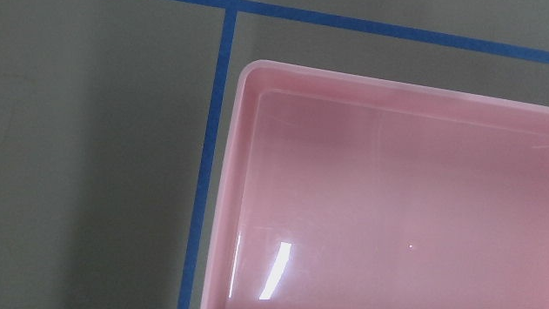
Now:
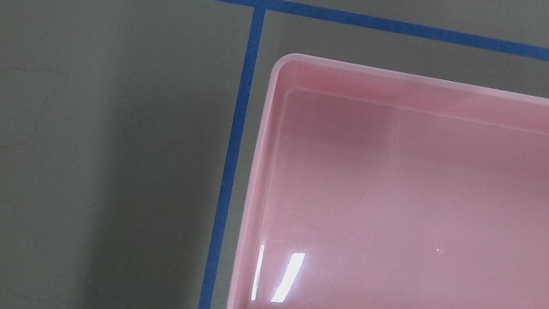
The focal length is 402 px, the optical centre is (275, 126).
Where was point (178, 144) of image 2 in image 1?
[152, 147]
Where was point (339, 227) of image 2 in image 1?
[315, 226]
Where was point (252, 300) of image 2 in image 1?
[230, 301]
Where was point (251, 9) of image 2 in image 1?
[223, 10]
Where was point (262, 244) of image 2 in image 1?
[237, 245]
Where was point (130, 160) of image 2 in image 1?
[104, 165]
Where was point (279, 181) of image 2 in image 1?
[254, 183]
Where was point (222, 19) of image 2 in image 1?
[193, 21]
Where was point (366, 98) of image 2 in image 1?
[339, 99]
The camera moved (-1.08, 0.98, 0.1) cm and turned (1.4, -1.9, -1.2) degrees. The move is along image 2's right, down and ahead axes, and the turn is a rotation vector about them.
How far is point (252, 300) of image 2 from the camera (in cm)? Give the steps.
Same point in image 1: (230, 301)
Lens distortion: small
Without the rotation = (230, 301) rotated by (-1.4, 1.9, 1.2) degrees = (239, 311)
Parallax in x = 239 - 252 = -13 px
Pixels from centre = 239 - 275 = -36 px
Depth = (focal length · move right - pixels from centre · move ahead) / parallax = (402 · (-1.08) - (-36) · 0.1) / (-13) = (-434.16 - (-3.6)) / (-13) = -430.56 / (-13) = 33.1 cm
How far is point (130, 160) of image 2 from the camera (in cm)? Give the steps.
Same point in image 1: (104, 165)
Lens distortion: small
Without the rotation = (104, 165) rotated by (-1.4, 1.9, 1.2) degrees = (118, 171)
Parallax in x = 118 - 130 = -12 px
Pixels from centre = 118 - 275 = -157 px
Depth = (focal length · move right - pixels from centre · move ahead) / parallax = (402 · (-1.08) - (-157) · 0.1) / (-12) = (-434.16 - (-15.7)) / (-12) = -418.46 / (-12) = 34.9 cm
